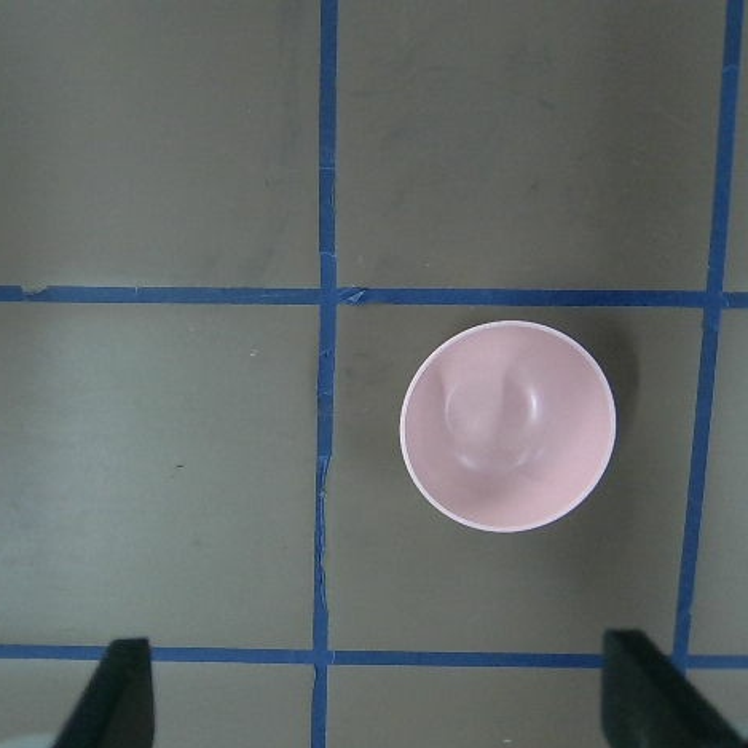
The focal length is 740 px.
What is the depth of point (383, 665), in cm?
48.7
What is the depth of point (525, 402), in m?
0.454
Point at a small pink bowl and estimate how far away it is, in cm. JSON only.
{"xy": [507, 421], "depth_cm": 45.7}
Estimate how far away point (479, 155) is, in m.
0.437
